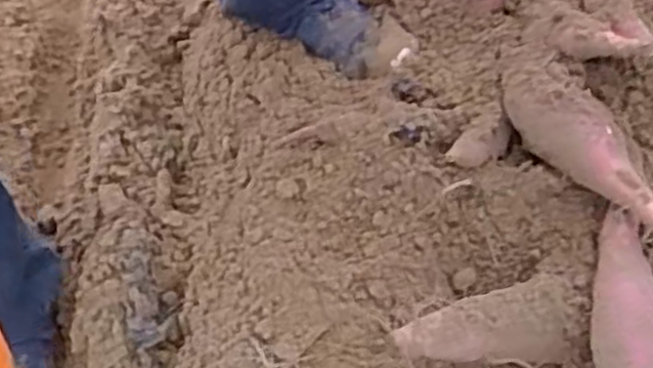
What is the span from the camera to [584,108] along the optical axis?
2.133 feet

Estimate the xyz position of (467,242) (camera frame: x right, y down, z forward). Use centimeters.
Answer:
(13.0, 5.4, 71.0)

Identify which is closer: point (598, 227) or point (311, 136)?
point (598, 227)

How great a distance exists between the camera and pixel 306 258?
69.6 cm

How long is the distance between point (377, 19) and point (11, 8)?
45.0 centimetres

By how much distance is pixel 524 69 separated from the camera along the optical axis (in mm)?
695

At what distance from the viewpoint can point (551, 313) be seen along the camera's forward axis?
60.9 cm

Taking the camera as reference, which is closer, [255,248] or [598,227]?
[598,227]

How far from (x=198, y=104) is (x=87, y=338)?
27.1 cm

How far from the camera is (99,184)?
0.828 m

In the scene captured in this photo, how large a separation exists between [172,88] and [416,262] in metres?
0.373

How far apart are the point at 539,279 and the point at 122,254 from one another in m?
0.398

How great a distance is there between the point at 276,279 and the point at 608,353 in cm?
28.4

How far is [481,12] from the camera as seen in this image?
80.5 centimetres

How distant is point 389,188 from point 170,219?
9.29 inches

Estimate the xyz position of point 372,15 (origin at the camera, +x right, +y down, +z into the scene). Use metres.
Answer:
(0.051, -0.180, 0.844)

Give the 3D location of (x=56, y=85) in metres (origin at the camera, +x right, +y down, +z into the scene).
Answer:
(-0.315, -0.115, 0.966)

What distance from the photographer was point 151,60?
909mm

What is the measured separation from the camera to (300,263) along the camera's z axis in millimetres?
693

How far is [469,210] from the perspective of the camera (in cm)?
71.0
